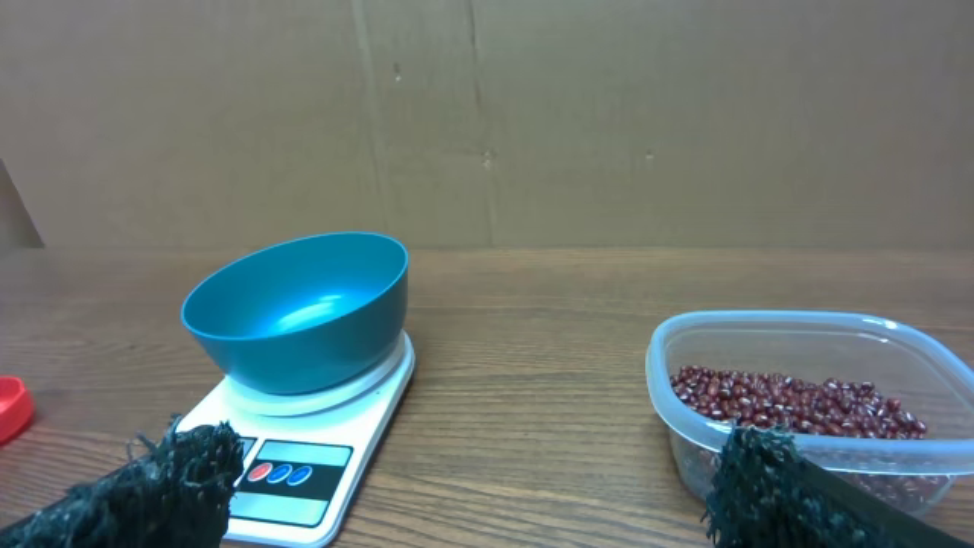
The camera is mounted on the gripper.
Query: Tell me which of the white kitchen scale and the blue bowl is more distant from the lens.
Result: the blue bowl
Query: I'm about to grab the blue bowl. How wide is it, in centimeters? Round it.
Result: 14 centimetres
